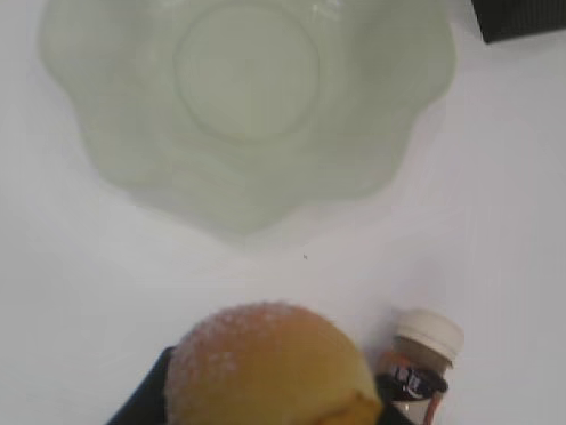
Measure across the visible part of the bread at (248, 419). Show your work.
True size ≈ 3.2 cm
Edges: (168, 419), (376, 419)
Apparent size = 376 - 168 = 208 px
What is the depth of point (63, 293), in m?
0.323
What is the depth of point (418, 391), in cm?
28.0
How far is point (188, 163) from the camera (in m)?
0.321
